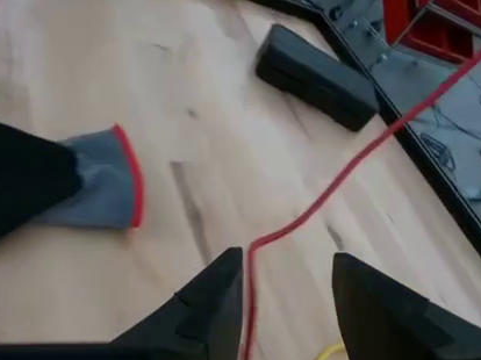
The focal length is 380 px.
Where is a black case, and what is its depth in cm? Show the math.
Position in the image: (295, 66)
Endpoints: (262, 46), (376, 112)
Apparent size = sqrt((376 - 262)^2 + (112 - 46)^2) = 132 px
Actual size: about 15.7 cm
Distance from the camera = focal length * actual size / apparent size = 380 * 15.7 / 132 = 45.2 cm
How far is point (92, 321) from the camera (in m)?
0.198
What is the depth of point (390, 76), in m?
3.130
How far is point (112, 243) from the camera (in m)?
0.230
